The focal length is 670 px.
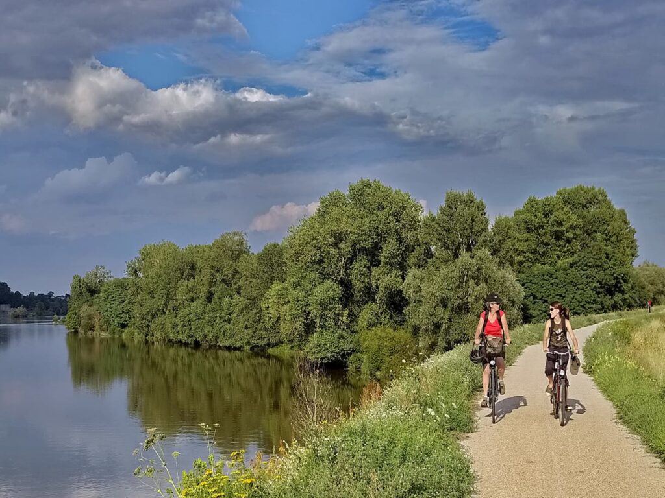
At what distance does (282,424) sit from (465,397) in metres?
15.7

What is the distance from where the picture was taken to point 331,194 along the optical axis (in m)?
45.6

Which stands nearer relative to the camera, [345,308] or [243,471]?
[243,471]

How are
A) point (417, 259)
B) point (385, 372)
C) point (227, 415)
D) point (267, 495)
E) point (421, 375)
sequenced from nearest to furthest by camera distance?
1. point (267, 495)
2. point (421, 375)
3. point (227, 415)
4. point (385, 372)
5. point (417, 259)

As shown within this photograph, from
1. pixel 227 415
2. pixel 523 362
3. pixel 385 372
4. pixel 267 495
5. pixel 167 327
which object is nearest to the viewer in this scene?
pixel 267 495

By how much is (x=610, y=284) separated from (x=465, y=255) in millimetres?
22415

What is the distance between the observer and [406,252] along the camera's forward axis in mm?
42719

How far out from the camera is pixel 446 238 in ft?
129

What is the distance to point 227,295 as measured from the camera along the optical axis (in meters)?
66.0

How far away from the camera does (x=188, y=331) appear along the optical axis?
230ft

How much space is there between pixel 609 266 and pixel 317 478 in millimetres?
51290

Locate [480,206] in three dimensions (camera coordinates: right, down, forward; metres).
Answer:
(8.67, -2.48, 39.41)

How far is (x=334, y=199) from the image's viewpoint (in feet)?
149

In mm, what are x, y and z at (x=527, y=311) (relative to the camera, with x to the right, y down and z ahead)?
(14826, 4761, 51250)

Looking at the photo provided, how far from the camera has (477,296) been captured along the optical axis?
113 feet

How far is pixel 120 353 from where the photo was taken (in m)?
61.1

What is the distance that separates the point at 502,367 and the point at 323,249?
31213 millimetres

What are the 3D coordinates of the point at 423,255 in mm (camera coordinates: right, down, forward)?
(5590, 381, 41625)

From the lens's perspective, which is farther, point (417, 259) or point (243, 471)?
point (417, 259)

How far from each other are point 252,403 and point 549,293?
27339 mm

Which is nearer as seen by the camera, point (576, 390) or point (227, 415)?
point (576, 390)

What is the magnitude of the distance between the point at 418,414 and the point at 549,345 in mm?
2829

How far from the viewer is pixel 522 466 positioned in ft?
25.7
